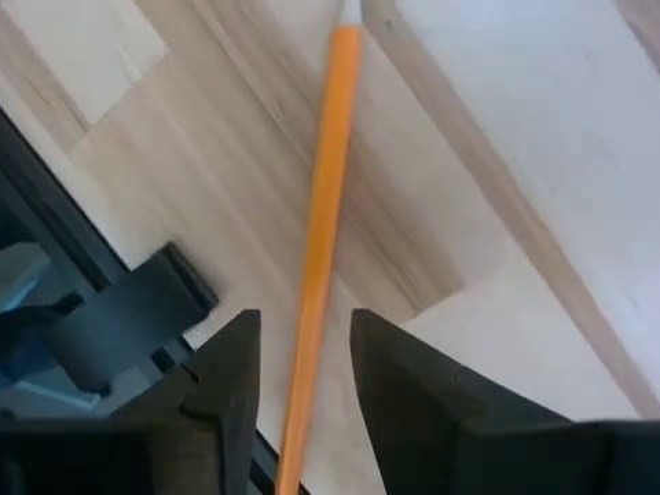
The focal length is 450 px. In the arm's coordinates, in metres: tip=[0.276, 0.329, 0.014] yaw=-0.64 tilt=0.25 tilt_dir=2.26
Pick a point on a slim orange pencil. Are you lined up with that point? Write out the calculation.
Slim orange pencil: pixel (319, 235)
Going straight down, the gripper lands at: (318, 295)
Error right in the image ≈ 0.000 m
Error up in the image ≈ 0.017 m
Image right, in the arm's axes = (cos(yaw), sin(yaw)) = (cos(-0.64), sin(-0.64)) = (0.802, -0.597)
Image up, in the arm's axes = (-sin(yaw), cos(yaw)) = (0.597, 0.802)
Move = error right × image right + error up × image up = 0.000 × (0.802, -0.597) + 0.017 × (0.597, 0.802) = (0.010, 0.014) m
Target = tip + move = (0.276, 0.329) + (0.010, 0.014) = (0.286, 0.343) m
Distance to move = √(0.010² + 0.014²) = 0.017 m
Lined up (within 0.02 m)? 0.017 < 0.02, so yes
